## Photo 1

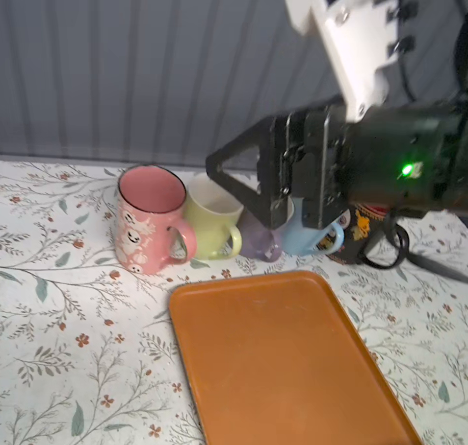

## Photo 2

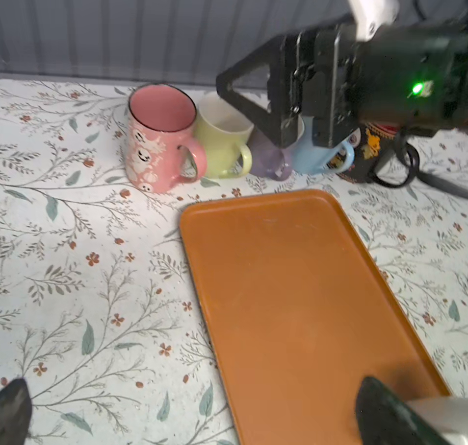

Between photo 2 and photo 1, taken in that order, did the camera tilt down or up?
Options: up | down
up
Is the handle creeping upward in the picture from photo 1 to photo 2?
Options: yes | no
yes
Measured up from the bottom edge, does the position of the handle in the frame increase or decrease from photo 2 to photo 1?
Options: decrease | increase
decrease
